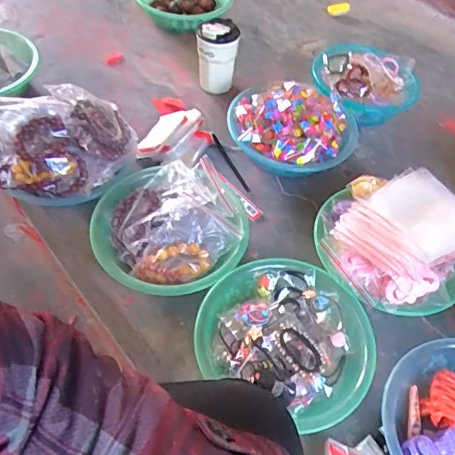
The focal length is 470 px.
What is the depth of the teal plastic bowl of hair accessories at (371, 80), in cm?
99.0
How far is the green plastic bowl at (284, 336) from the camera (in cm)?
66.3
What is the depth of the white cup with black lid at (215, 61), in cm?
100.1
